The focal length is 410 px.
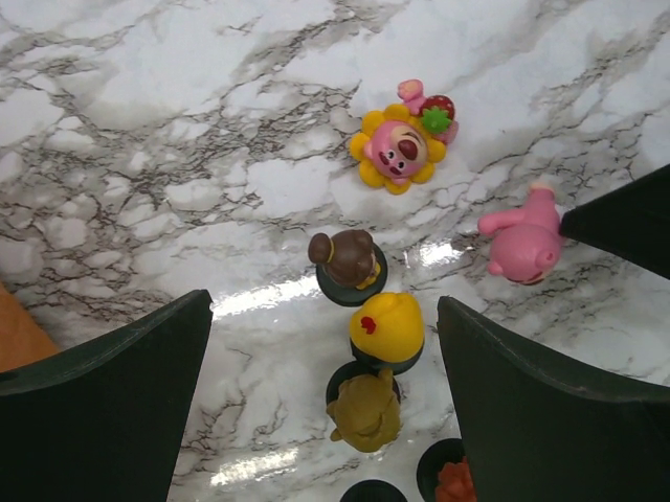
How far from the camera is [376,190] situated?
0.912 feet

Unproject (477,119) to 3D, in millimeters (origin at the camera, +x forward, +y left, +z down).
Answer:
(280, -96, -94)

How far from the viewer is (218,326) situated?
0.272m

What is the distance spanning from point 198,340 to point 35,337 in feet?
0.567

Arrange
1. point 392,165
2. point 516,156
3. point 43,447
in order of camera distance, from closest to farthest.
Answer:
1. point 43,447
2. point 392,165
3. point 516,156

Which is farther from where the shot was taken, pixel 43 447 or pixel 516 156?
pixel 516 156

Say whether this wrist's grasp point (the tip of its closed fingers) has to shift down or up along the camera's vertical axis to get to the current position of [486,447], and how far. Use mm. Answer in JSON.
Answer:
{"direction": "down", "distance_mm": 29}

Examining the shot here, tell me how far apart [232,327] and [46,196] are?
0.167 m

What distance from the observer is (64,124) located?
297 mm

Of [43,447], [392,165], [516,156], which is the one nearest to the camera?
[43,447]

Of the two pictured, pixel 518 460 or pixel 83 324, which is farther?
pixel 83 324

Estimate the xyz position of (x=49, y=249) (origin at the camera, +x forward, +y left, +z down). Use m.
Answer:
(0.285, 0.203, -0.005)

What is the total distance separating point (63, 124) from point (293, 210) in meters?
0.184

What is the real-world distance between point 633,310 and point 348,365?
18.6 cm

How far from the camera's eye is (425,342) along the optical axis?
264 millimetres

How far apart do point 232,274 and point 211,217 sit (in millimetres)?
43

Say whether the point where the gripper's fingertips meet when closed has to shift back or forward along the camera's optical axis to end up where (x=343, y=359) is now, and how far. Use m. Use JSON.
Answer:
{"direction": "forward", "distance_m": 0.116}

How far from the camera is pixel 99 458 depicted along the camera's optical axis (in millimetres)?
82

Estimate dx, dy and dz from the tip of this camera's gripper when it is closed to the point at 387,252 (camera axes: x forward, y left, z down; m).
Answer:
(0.123, -0.040, -0.021)

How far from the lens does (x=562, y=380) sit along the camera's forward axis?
0.074 metres

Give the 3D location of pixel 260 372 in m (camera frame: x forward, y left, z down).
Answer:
(0.267, 0.051, 0.076)

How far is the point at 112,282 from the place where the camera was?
28.0 centimetres

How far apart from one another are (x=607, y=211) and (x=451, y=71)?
14.8 centimetres

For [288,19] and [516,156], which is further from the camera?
[288,19]

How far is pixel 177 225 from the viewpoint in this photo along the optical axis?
28.2 cm

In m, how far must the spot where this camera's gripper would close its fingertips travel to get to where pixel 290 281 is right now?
0.127

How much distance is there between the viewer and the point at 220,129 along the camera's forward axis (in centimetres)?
28.9
